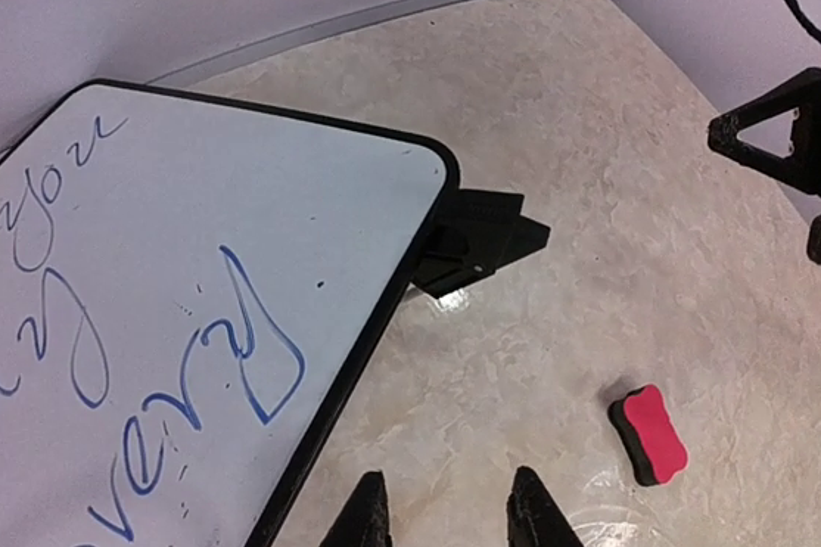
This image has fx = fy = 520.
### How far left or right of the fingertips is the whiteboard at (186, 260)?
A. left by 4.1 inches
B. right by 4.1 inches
A.

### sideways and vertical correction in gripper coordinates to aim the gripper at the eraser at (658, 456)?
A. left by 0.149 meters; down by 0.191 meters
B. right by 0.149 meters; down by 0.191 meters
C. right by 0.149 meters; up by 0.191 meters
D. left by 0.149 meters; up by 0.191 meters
B.

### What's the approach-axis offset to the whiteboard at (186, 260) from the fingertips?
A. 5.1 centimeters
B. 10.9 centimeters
B.

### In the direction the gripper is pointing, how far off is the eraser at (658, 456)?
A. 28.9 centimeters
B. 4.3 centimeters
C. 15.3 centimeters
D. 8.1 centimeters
C.

